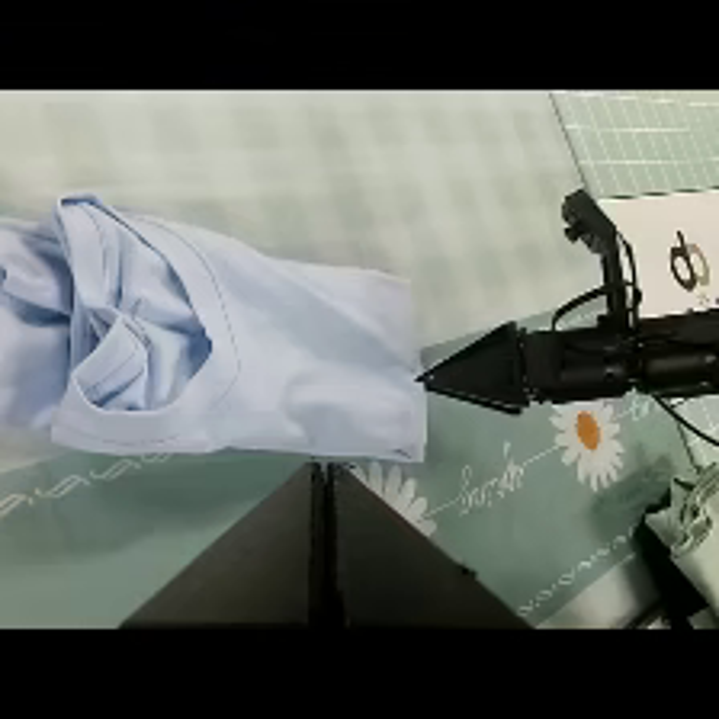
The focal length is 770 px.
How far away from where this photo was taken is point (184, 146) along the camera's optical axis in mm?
589

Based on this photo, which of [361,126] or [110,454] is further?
[361,126]

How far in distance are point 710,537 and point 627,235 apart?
410 mm

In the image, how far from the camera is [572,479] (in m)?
0.77

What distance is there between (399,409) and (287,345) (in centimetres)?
11.2

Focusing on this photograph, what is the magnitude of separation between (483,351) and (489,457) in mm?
202

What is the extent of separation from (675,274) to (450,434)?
0.53m

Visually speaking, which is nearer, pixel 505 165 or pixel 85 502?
pixel 85 502

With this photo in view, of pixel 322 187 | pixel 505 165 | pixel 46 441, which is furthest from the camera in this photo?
pixel 505 165

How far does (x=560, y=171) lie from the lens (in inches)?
36.17

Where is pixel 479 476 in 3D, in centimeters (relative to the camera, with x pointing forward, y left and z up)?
(68.6, -12.9, -9.3)

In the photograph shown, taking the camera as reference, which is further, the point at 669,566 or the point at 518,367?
the point at 669,566

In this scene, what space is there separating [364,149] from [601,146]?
440mm

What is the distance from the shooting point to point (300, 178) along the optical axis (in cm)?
65.4

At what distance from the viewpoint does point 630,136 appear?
1062 mm

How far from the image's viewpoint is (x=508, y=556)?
2.227 ft

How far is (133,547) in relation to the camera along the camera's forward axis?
477mm

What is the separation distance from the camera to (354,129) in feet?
2.34

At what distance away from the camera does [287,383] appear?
56.0 cm

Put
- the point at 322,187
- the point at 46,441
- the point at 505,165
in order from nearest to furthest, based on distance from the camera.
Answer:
1. the point at 46,441
2. the point at 322,187
3. the point at 505,165

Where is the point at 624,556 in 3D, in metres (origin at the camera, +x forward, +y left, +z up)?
(0.783, -0.294, -0.188)

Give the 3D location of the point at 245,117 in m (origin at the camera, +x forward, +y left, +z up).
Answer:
(0.636, 0.074, 0.210)
